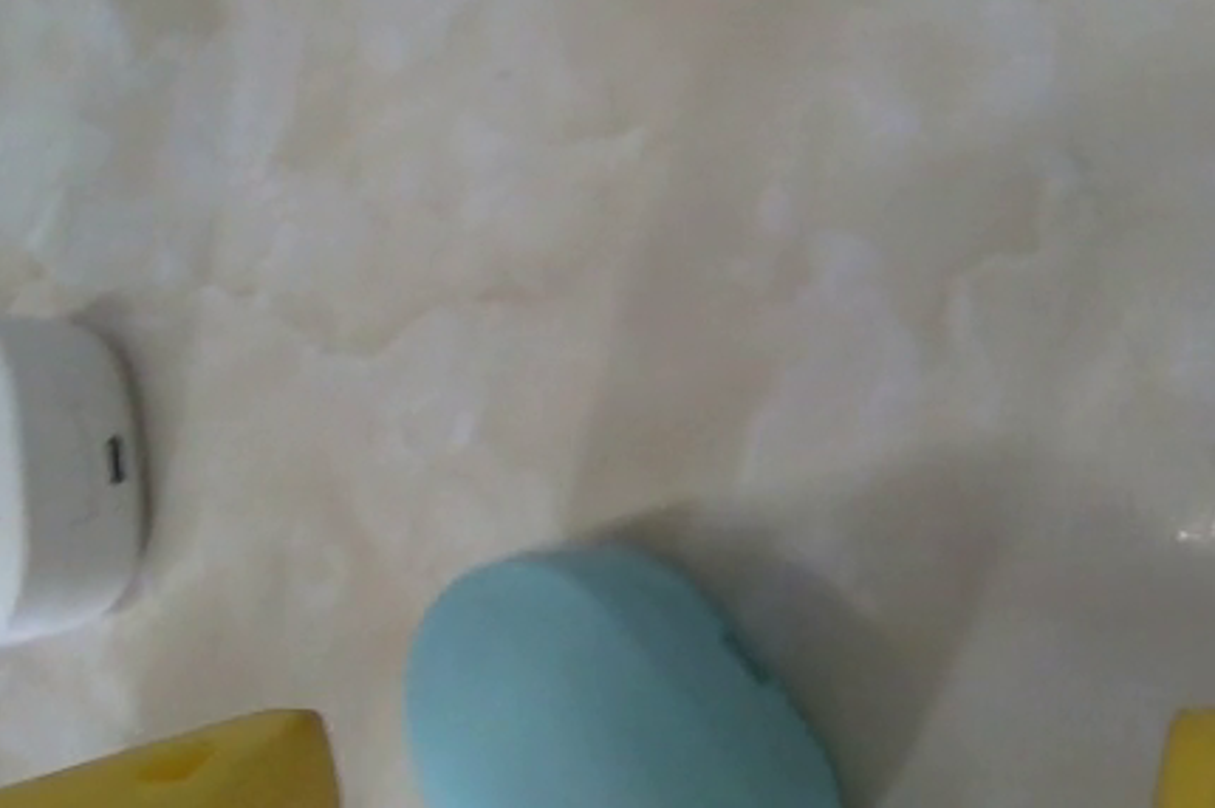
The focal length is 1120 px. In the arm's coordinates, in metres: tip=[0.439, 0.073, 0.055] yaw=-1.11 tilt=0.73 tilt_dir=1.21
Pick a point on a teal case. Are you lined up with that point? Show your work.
Teal case: at (623, 775)
Spot straight below the gripper: (938, 667)
Gap right in the picture ≈ -0.026 m
Gap up in the picture ≈ -0.009 m
Picture right, in the arm's axes = (cos(yaw), sin(yaw)) = (cos(-1.11), sin(-1.11)) = (0.445, -0.896)
Picture up, in the arm's axes = (-sin(yaw), cos(yaw)) = (0.896, 0.445)
Move = gap right * picture right + gap up * picture up = -0.026 * (0.445, -0.896) + (-0.009) * (0.896, 0.445) = (-0.020, 0.019) m
Target = tip + move = (0.439, 0.073) + (-0.020, 0.019) = (0.419, 0.092) m
Distance to move = sqrt((-0.020)^2 + 0.019^2) = 0.028 m
Lined up (within 0.02 m)? 0.028 >= 0.02, so no
